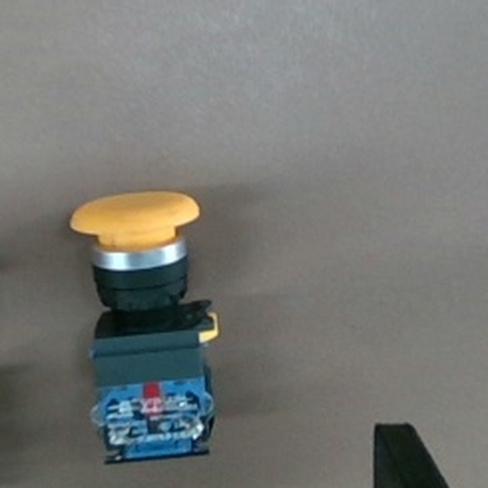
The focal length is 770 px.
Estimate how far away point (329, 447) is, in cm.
26.6
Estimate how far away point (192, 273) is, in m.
0.261
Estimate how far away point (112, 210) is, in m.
0.240
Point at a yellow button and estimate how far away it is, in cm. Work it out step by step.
Pixel: (124, 222)
Endpoints: (70, 221), (190, 221)
Apparent span = 190 - 70 = 120 px
Real span ≈ 3.7 cm
Depth = focal length × real span / apparent span = 770 × 3.7 / 120 = 23.7 cm
